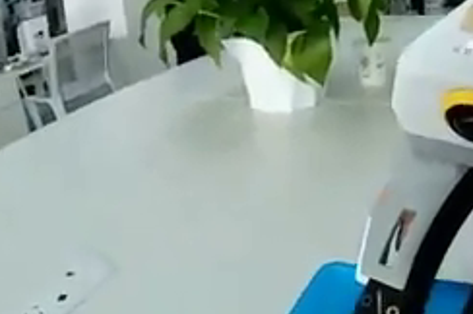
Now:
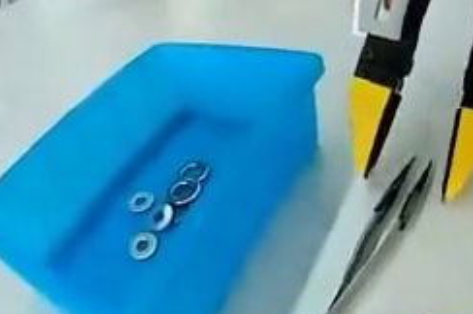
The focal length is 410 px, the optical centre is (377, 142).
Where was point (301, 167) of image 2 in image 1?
out of view
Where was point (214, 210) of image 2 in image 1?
out of view
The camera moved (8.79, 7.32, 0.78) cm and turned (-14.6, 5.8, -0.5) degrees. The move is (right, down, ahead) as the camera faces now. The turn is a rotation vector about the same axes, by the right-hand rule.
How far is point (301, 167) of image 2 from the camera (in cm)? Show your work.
Same point in image 1: out of view, so can't triangulate
Depth by eye ≈ 21.8 cm
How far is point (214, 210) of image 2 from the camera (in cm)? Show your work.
Same point in image 1: out of view, so can't triangulate
Depth by eye ≈ 13.9 cm
